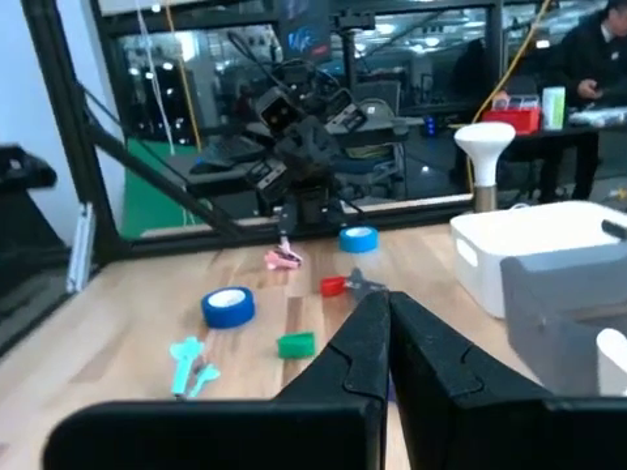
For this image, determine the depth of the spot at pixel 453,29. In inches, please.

133.0

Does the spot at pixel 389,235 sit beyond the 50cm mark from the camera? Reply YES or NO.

YES.

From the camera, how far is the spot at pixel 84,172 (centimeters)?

71.7

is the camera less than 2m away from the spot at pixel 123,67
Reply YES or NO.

NO.

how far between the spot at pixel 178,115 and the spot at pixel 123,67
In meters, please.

0.535

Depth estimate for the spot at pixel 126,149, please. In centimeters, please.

71.8

